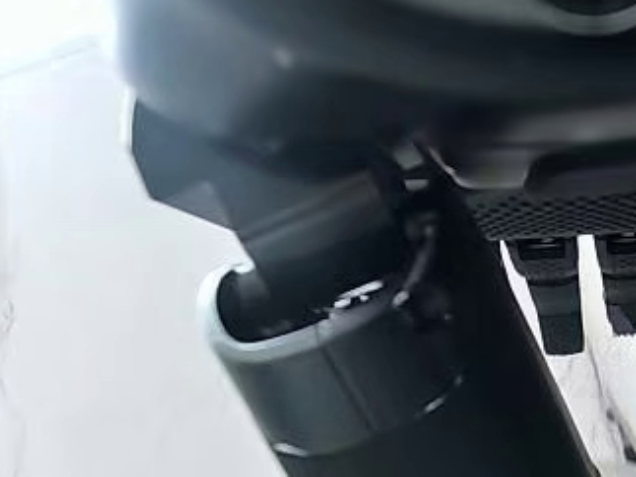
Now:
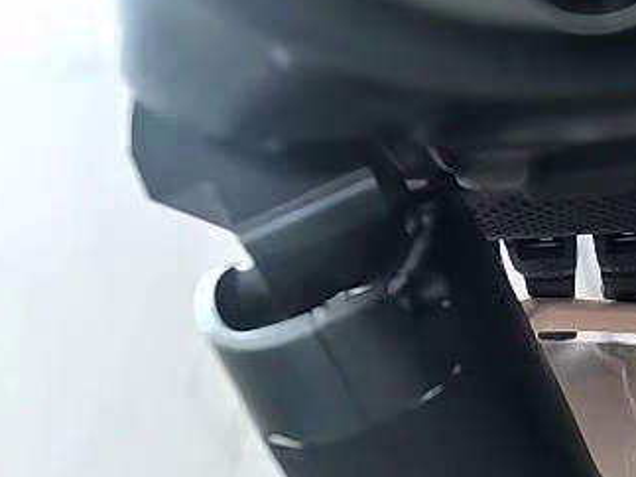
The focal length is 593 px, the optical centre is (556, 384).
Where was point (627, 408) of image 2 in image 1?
hidden
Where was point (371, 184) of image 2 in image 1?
on the gripper
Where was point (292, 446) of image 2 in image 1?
on the gripper
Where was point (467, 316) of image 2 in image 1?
on the gripper
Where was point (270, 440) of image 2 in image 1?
on the gripper
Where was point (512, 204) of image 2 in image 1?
on the gripper
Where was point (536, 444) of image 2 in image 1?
on the gripper
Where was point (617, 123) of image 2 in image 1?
on the gripper
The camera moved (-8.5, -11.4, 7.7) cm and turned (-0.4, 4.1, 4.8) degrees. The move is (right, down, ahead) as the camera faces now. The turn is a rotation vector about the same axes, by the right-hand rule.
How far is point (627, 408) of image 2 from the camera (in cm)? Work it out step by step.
Same point in image 1: hidden, so can't triangulate
Estimated depth: about 13.1 cm
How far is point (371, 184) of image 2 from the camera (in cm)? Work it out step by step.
Same point in image 1: it moves with the camera, so can't triangulate
Estimated depth: about 6.1 cm
